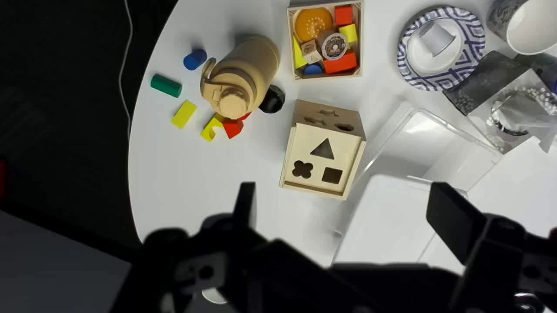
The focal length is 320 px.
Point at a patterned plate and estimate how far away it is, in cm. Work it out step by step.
Position in the image: (437, 81)
Edges: (408, 28), (473, 69)
Apparent size = sqrt((473 - 408)^2 + (69 - 28)^2) = 77 px
True size: about 14.8 cm
Distance = focal length * true size / apparent size = 320 * 14.8 / 77 = 61.5 cm
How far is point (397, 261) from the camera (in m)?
0.733
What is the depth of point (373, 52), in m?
0.631
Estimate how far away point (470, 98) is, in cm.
56.2
